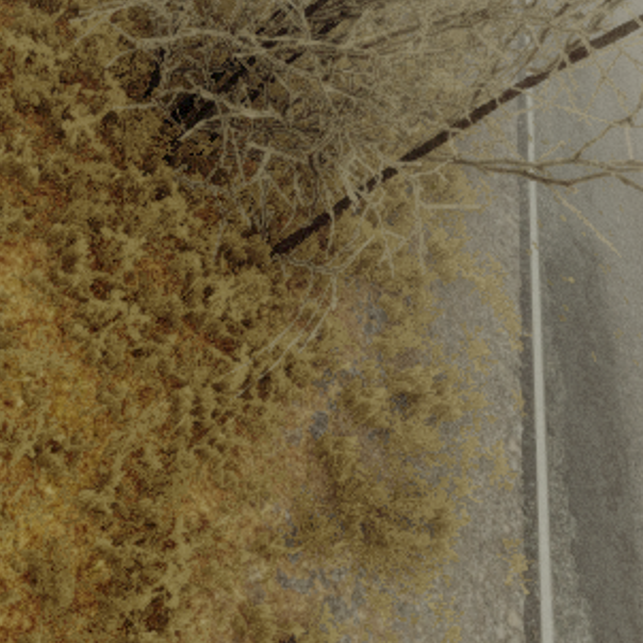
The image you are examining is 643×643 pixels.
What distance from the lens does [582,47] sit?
16.5ft

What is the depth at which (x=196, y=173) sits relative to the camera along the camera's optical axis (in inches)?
282

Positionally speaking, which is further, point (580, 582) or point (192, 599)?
point (580, 582)

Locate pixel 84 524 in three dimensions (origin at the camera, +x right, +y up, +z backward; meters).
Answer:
(-1.91, -1.54, -5.81)

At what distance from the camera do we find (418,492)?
26.7ft

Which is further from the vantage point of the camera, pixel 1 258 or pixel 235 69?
pixel 235 69

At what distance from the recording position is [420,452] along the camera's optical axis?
7.84 m

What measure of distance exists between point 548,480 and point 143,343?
5831 mm

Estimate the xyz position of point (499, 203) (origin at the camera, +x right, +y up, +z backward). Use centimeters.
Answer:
(304, 211, -1164)

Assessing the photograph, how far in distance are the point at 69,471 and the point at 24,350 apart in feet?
3.59

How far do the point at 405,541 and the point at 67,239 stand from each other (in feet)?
14.2

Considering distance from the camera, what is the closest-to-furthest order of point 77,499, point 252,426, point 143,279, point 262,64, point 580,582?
point 77,499 → point 262,64 → point 143,279 → point 252,426 → point 580,582

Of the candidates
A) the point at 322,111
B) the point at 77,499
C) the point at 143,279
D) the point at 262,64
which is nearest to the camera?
the point at 322,111

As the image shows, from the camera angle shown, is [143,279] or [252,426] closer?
[143,279]

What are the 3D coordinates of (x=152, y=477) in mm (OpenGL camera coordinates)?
(-1437, -1240, -6069)

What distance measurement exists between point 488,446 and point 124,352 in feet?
16.3

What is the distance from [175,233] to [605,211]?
10.2 metres

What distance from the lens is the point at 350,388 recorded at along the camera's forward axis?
7.71 metres

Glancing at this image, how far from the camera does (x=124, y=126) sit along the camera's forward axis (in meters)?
6.95

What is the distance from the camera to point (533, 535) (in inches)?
356

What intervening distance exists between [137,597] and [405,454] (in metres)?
3.47

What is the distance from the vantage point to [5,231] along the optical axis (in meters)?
5.67

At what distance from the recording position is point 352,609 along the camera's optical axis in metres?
7.06
